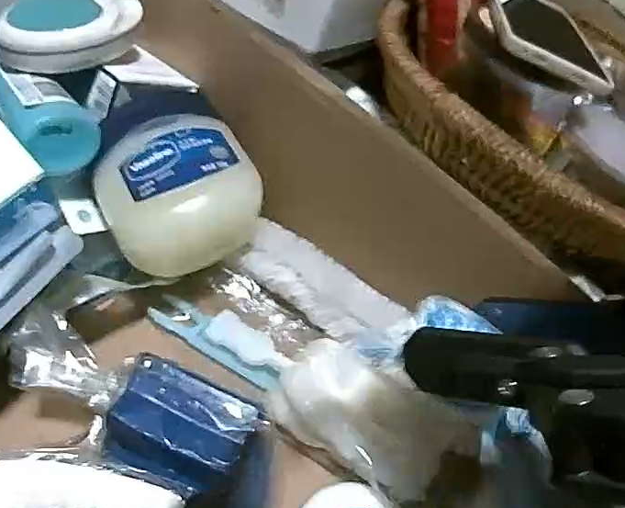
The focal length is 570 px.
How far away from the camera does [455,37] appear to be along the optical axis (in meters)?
0.416

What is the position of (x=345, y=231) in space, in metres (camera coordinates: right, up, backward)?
(0.015, 0.010, -0.266)

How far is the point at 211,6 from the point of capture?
0.272 meters

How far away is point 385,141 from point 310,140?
42 millimetres

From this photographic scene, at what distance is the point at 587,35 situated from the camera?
53.0cm

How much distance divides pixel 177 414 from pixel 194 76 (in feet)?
0.629

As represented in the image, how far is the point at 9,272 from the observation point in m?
0.187

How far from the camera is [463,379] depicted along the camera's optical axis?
13.7 centimetres

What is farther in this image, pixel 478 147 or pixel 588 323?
pixel 478 147

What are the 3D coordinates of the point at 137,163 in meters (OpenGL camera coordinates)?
(-0.077, 0.040, -0.237)

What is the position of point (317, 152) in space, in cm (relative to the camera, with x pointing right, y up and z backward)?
(0.2, 4.7, -26.0)

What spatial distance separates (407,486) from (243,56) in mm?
212

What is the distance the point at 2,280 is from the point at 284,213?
0.482 feet

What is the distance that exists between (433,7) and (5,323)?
378 mm

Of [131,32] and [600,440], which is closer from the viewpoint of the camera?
[600,440]

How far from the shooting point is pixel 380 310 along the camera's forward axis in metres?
0.256

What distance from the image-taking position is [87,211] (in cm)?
24.1

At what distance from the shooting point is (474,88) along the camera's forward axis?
43.4 centimetres

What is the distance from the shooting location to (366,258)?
0.863ft

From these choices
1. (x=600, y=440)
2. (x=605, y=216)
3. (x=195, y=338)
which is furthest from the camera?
(x=605, y=216)

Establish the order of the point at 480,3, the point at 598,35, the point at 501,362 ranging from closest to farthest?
the point at 501,362, the point at 480,3, the point at 598,35

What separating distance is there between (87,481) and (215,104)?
0.222 meters

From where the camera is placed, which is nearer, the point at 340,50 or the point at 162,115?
the point at 162,115
